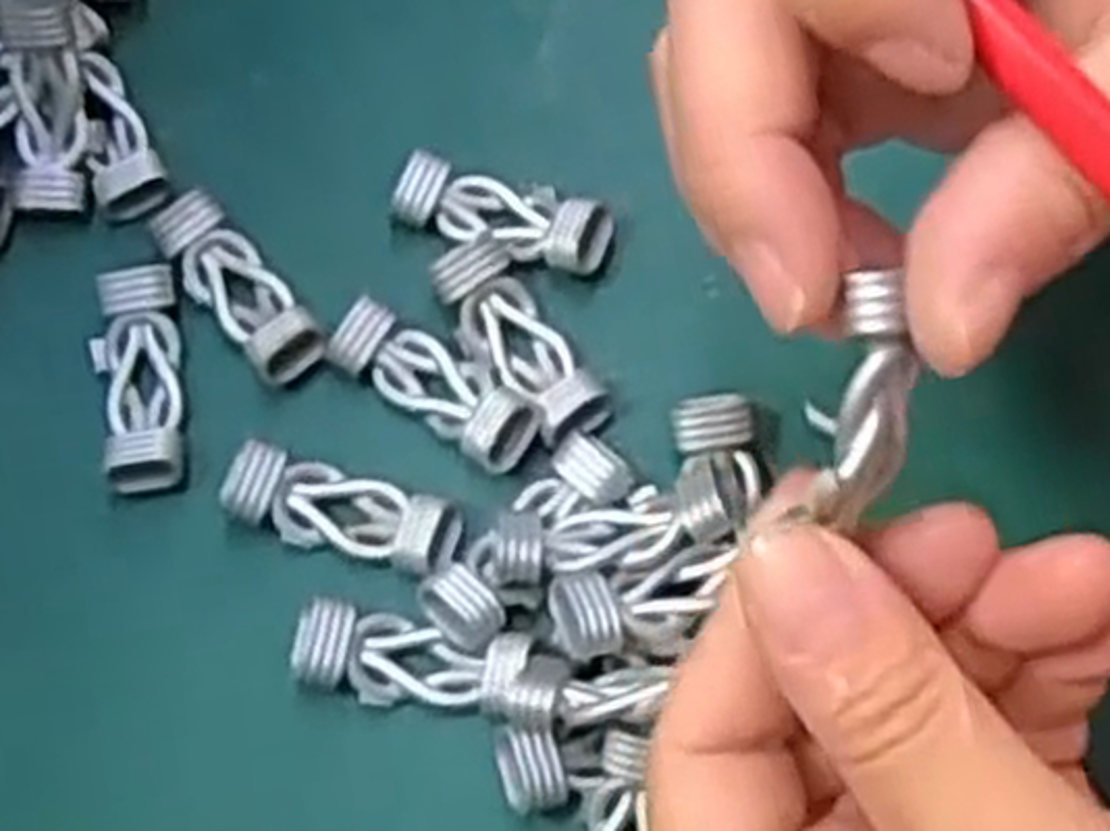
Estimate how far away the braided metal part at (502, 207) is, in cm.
32.8
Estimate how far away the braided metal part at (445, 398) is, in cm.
31.3
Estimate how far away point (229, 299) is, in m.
0.319
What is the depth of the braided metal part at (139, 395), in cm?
31.9
